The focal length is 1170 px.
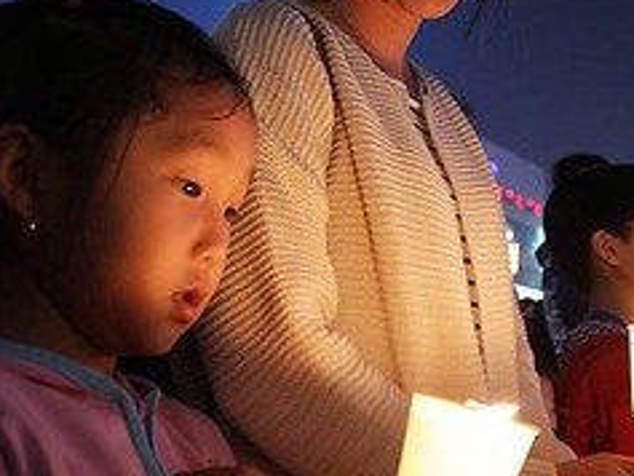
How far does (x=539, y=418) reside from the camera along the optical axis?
2047 millimetres

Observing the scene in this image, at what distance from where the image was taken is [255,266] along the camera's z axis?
156cm

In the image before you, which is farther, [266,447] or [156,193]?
[266,447]

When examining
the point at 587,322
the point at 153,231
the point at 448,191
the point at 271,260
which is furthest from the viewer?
the point at 587,322

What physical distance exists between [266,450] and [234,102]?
1.61 feet

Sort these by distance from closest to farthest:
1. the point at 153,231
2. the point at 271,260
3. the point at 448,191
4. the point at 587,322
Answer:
1. the point at 153,231
2. the point at 271,260
3. the point at 448,191
4. the point at 587,322

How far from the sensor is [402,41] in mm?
2057

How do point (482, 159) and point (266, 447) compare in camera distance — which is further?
point (482, 159)

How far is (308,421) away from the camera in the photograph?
152cm

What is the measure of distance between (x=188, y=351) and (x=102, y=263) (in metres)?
0.46

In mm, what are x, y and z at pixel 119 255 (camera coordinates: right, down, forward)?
(-212, 18, 1271)

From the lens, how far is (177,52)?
54.1 inches

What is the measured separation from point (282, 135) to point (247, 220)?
159 millimetres

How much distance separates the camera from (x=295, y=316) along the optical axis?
5.02 ft

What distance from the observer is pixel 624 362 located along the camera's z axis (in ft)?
10.2

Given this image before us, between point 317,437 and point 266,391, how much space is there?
90mm

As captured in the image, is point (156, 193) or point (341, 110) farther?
point (341, 110)

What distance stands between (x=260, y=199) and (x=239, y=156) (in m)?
0.24

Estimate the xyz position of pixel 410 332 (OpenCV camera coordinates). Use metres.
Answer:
(0.14, 0.14, 1.71)

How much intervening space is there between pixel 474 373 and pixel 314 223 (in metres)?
0.36

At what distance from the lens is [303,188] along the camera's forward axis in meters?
1.67

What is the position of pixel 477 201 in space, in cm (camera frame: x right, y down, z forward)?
(28, -6, 199)

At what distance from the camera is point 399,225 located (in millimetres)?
1753
